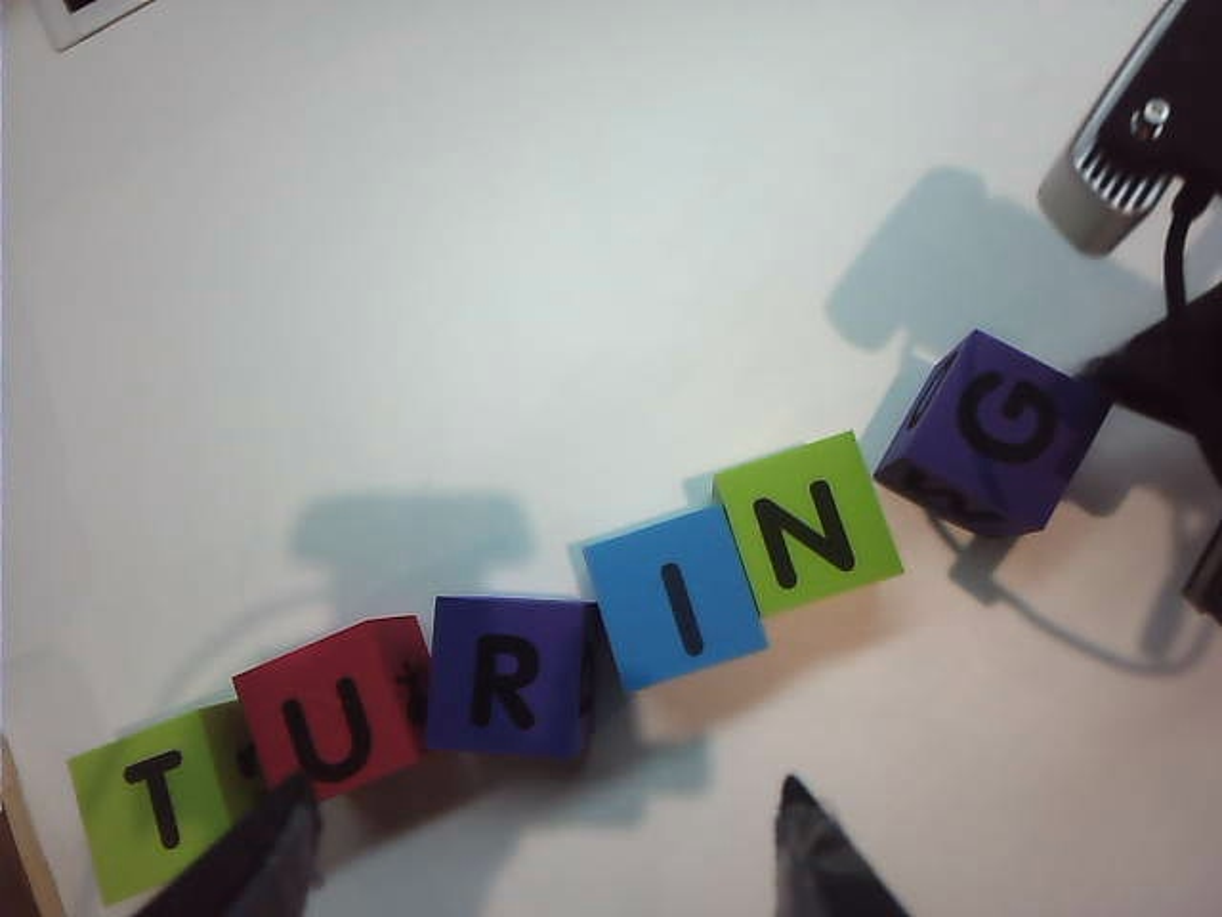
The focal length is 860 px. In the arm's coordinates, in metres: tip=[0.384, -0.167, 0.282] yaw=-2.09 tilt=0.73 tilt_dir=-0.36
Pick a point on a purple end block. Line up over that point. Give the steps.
Purple end block: pixel (993, 430)
Spot straight below the gripper: (686, 697)
Error right in the picture ≈ 0.104 m
Error up in the picture ≈ 0.090 m
Picture right, in the arm's axes = (cos(yaw), sin(yaw)) = (cos(-2.09), sin(-2.09)) = (-0.496, -0.868)
Picture up, in the arm's axes = (-sin(yaw), cos(yaw)) = (0.868, -0.496)
Move = error right × picture right + error up × picture up = 0.104 × (-0.496, -0.868) + 0.090 × (0.868, -0.496) = (0.027, -0.135) m
Goal = tip + move = (0.384, -0.167) + (0.027, -0.135) = (0.411, -0.302) m
Length of the move = √(0.027² + (-0.135)²) = 0.138 m
Already lined up (within 0.02 m)? 0.138 ≥ 0.02, so no
